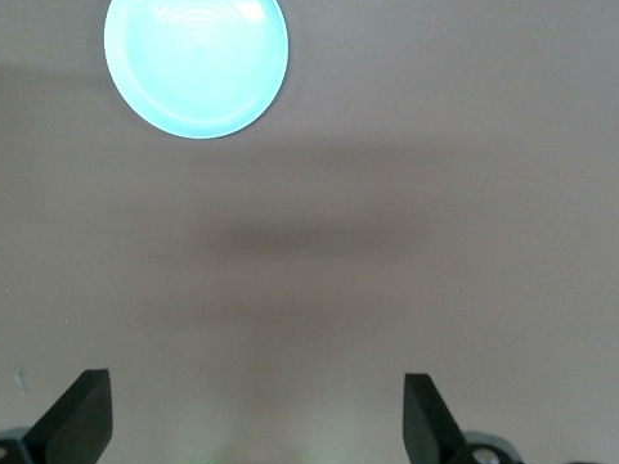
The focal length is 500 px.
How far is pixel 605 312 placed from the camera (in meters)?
0.64

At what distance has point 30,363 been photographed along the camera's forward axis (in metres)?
0.63

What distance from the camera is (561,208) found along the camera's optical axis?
23.16 inches

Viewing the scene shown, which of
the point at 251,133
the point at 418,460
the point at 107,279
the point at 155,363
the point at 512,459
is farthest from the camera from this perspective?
the point at 155,363

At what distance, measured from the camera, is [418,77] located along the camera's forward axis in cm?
53.1

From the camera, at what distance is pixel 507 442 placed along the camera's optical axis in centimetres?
70.1

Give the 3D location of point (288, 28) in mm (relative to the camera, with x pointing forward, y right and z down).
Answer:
(508, -22, -213)

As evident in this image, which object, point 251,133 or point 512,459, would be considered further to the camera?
point 251,133

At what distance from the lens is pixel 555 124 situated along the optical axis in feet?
1.82

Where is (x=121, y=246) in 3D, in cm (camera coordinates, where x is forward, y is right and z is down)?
(58.1, -22.2, 1.6)

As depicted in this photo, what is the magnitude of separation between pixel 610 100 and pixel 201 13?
45.4 cm

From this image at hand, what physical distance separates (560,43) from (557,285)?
288mm

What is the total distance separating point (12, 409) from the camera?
0.65 metres

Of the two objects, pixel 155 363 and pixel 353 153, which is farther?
pixel 155 363

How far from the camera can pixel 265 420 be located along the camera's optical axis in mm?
674

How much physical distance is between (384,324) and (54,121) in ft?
1.48

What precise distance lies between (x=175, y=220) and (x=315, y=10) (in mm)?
279

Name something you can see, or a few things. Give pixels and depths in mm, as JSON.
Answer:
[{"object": "pale blue plate", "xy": [196, 44], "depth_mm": 508}]
